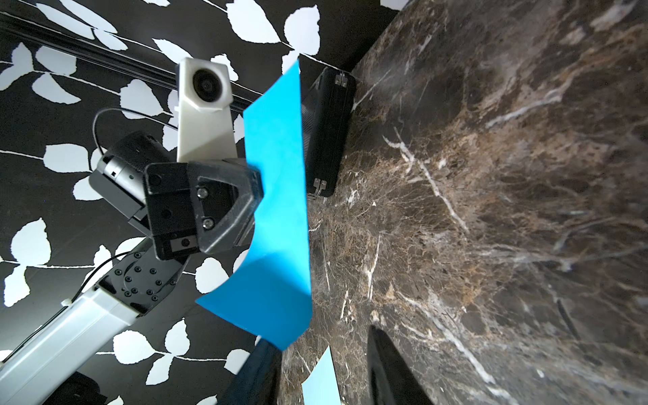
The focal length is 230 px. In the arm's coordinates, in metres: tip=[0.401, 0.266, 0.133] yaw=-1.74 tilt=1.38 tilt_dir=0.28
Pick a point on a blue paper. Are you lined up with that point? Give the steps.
Blue paper: pixel (280, 241)
Spot straight below the gripper: (507, 352)
Gap right in the picture ≈ -0.006 m
Gap up in the picture ≈ 0.041 m
Picture right, in the arm's axes = (cos(yaw), sin(yaw)) = (cos(-1.74), sin(-1.74)) = (-0.168, -0.986)
Picture up, in the arm's axes = (-sin(yaw), cos(yaw)) = (0.986, -0.168)
Move = gap right × picture right + gap up × picture up = -0.006 × (-0.168, -0.986) + 0.041 × (0.986, -0.168) = (0.041, -0.001) m
Goal = tip + move = (0.401, 0.266) + (0.041, -0.001) = (0.442, 0.265) m
Length of the move = √(0.041² + (-0.001)²) = 0.041 m
Lined up (within 0.02 m)? 0.041 ≥ 0.02, so no
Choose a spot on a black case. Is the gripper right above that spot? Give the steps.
Black case: pixel (327, 103)
Spot straight below the gripper: (507, 352)
Gap right in the picture ≈ -0.100 m
Gap up in the picture ≈ 0.347 m
Picture right, in the arm's axes = (cos(yaw), sin(yaw)) = (cos(-1.74), sin(-1.74)) = (-0.168, -0.986)
Picture up, in the arm's axes = (-sin(yaw), cos(yaw)) = (0.986, -0.168)
Move = gap right × picture right + gap up × picture up = -0.100 × (-0.168, -0.986) + 0.347 × (0.986, -0.168) = (0.359, 0.040) m
Goal = tip + move = (0.401, 0.266) + (0.359, 0.040) = (0.760, 0.306) m
Length of the move = √(0.359² + 0.040²) = 0.361 m
Lined up (within 0.02 m)? 0.361 ≥ 0.02, so no
